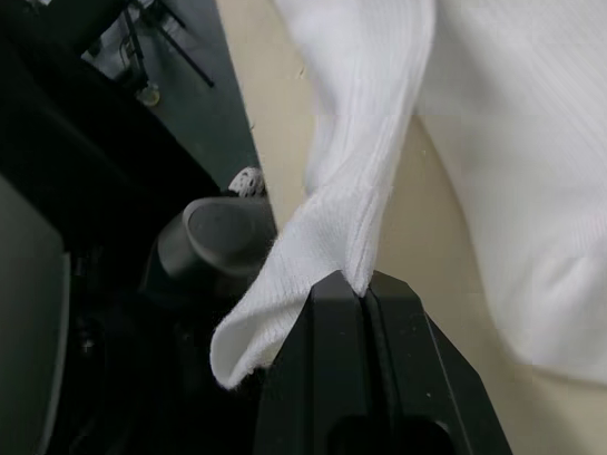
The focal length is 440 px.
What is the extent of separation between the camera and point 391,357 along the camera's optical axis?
0.063 m

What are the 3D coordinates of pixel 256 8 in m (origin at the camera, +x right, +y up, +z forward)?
(-0.029, 0.138, 0.278)

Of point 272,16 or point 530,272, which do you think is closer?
point 530,272

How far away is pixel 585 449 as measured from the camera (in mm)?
107

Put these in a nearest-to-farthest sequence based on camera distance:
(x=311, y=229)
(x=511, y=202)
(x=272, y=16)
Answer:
(x=311, y=229) < (x=511, y=202) < (x=272, y=16)

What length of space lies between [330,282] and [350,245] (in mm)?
13

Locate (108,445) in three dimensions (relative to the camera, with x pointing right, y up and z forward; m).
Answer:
(-0.102, -0.114, 0.228)

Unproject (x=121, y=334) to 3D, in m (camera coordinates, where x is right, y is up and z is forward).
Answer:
(-0.108, -0.063, 0.262)

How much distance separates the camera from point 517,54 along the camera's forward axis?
0.157 metres

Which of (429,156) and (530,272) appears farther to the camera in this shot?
(429,156)

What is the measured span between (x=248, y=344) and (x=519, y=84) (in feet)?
0.418

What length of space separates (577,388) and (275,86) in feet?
0.629

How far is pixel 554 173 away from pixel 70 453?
0.811ft

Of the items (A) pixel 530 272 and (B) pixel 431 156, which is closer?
(A) pixel 530 272

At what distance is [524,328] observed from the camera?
0.123 m

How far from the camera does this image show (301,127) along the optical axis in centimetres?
21.2

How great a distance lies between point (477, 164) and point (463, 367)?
0.104 metres

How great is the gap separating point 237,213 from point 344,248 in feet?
1.009

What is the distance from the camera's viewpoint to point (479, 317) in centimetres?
13.1

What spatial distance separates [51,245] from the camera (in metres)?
0.222

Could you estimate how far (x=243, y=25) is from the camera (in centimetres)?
27.8

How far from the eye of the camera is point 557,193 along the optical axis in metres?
0.130

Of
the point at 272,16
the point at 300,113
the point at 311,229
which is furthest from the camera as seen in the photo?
the point at 272,16
